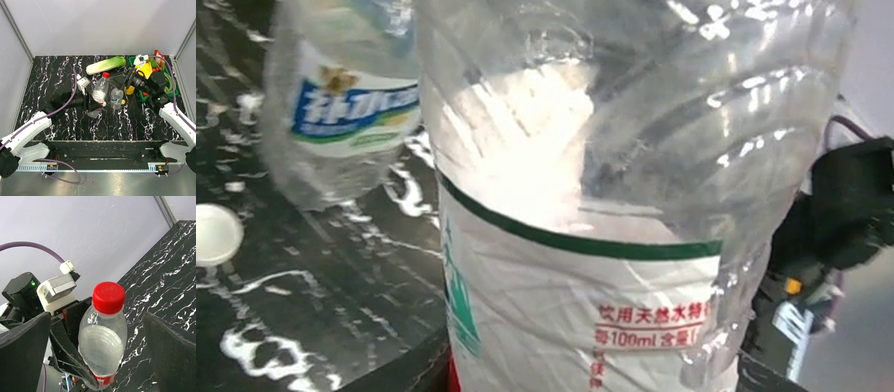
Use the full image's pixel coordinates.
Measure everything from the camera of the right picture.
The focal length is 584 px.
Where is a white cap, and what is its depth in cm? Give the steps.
Pixel: (205, 234)
Edges: (204, 205), (204, 267)
Span in pixels = 267 - 205 = 62 px
True span: about 3.3 cm
Depth = focal length * true span / span in pixels = 584 * 3.3 / 62 = 31.1 cm
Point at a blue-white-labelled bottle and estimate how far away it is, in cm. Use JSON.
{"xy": [345, 80], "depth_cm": 23.1}
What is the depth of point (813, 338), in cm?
56.3
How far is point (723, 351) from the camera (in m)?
0.080
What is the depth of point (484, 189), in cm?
6.9
